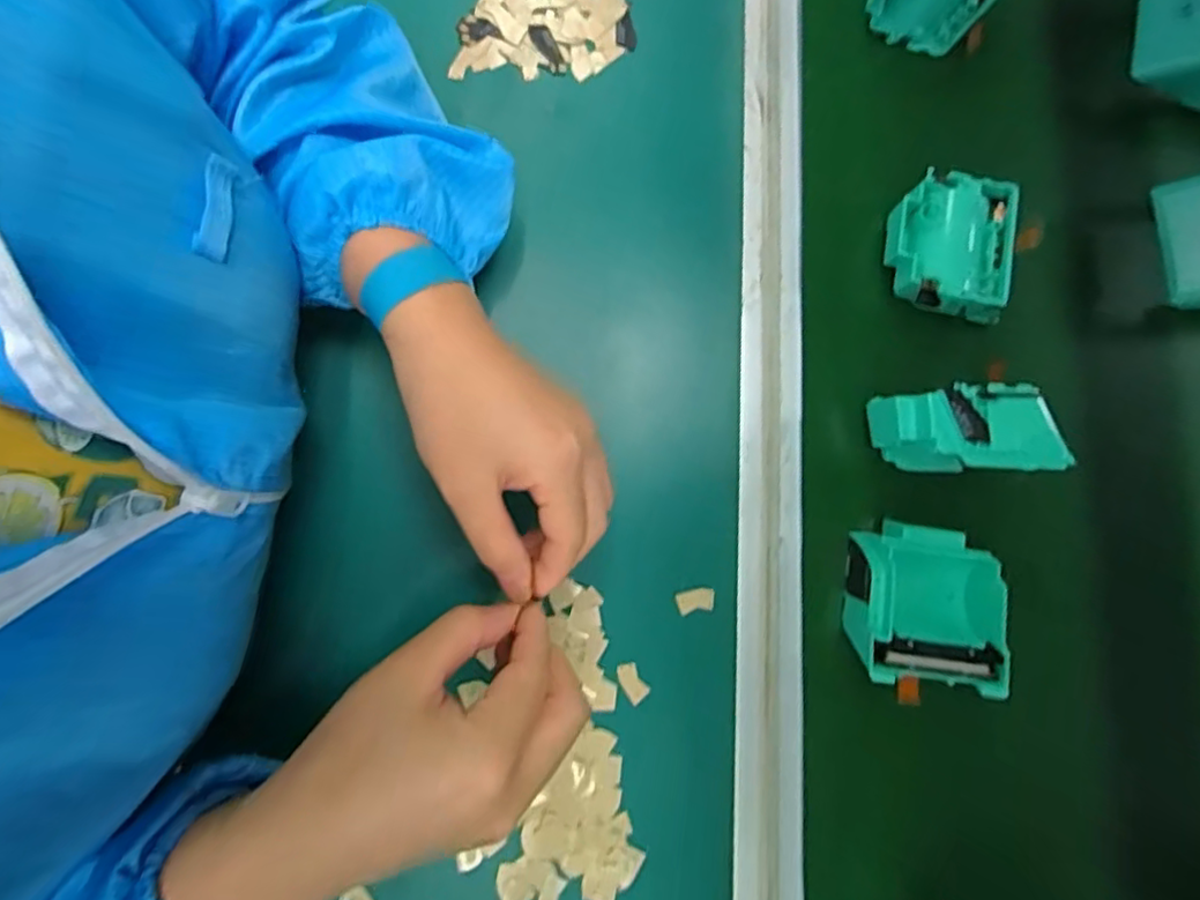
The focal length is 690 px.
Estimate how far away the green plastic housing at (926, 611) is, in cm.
38.1
